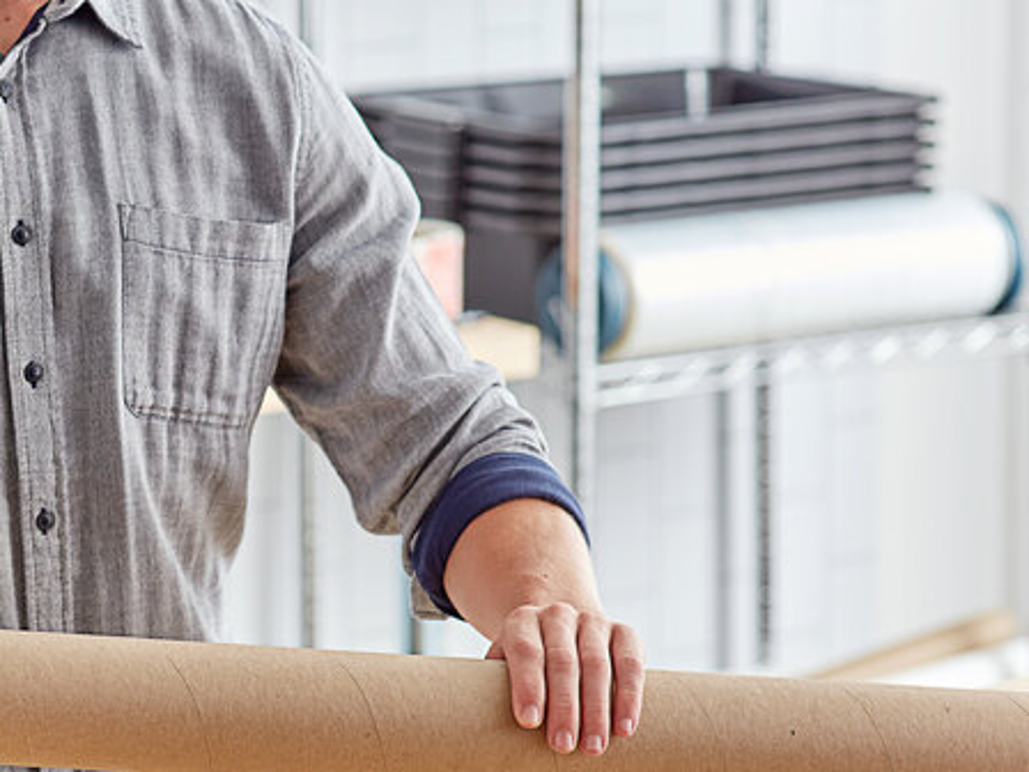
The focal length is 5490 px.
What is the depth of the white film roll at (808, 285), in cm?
487.3
